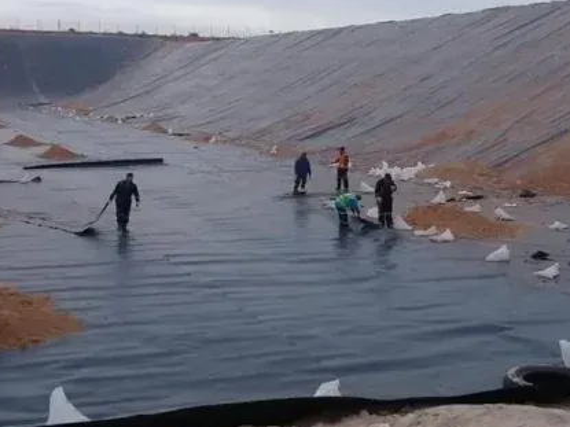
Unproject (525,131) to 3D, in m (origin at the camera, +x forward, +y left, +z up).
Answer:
(23.11, -5.91, 2.03)

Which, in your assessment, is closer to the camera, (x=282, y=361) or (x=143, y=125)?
(x=282, y=361)

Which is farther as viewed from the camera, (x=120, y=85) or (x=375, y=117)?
(x=120, y=85)

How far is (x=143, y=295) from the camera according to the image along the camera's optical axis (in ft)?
32.9

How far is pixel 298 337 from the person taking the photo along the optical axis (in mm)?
8677

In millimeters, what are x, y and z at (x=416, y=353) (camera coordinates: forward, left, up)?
(8320, -1177, -1253)

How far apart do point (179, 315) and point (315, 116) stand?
23.6m

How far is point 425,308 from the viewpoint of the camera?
9.87 m

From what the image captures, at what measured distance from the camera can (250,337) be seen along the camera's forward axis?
8623 millimetres

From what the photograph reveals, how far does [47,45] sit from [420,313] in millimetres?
59580

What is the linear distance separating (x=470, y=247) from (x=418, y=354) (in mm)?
5234

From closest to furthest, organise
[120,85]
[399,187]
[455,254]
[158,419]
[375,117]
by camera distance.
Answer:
[158,419]
[455,254]
[399,187]
[375,117]
[120,85]

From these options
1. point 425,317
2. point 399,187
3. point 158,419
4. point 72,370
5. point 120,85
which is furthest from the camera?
point 120,85

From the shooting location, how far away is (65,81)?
201 feet

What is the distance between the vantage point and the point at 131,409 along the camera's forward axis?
6.84m

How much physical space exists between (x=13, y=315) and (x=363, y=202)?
9844 millimetres

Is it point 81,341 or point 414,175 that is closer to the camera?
point 81,341

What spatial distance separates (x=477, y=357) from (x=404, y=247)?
4.93m

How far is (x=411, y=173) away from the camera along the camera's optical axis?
70.0ft

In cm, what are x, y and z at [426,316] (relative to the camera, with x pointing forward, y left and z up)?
(955, -145, -106)

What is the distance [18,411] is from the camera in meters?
6.71

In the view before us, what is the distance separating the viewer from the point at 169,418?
21.0ft

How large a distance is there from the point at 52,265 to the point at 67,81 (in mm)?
51883
